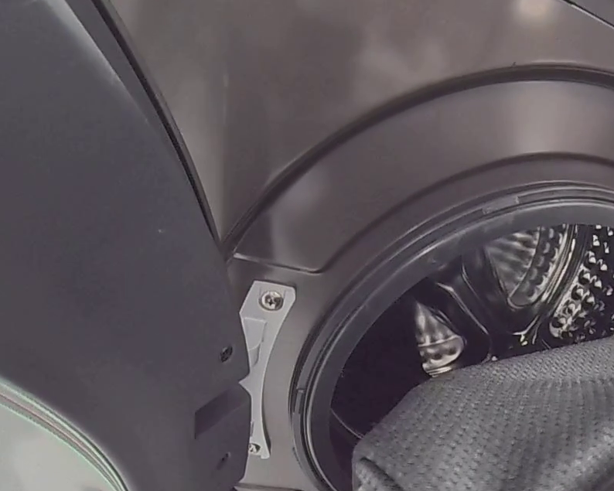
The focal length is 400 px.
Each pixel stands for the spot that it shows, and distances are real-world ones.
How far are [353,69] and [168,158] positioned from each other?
9.8cm

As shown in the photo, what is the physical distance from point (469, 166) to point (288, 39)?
109 millimetres

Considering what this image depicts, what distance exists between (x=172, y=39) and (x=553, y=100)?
189 mm

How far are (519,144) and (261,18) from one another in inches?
5.61

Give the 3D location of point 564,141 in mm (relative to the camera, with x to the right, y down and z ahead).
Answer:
(138, -55, 183)

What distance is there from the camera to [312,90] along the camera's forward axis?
17.4cm

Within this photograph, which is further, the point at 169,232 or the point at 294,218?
the point at 294,218

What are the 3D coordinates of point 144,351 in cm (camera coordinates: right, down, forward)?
(-5.1, 3.2, 12.7)

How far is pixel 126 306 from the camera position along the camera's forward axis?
115 mm

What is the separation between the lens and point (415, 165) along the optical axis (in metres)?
0.192

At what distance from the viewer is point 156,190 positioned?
0.358 feet

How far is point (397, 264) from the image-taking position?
0.684ft

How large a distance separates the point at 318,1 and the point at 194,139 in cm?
8.3

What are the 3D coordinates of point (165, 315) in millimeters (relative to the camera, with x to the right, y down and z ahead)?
(-44, 22, 130)

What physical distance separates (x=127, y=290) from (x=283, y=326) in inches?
4.91

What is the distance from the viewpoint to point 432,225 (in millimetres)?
201

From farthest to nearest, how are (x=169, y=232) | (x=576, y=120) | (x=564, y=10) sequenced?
1. (x=576, y=120)
2. (x=564, y=10)
3. (x=169, y=232)

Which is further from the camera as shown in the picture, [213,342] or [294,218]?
[294,218]

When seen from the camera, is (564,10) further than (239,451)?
No

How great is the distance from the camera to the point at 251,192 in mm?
196

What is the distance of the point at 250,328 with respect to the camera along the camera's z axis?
0.746ft

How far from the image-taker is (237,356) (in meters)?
0.173

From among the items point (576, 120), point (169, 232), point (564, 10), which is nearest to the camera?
point (169, 232)
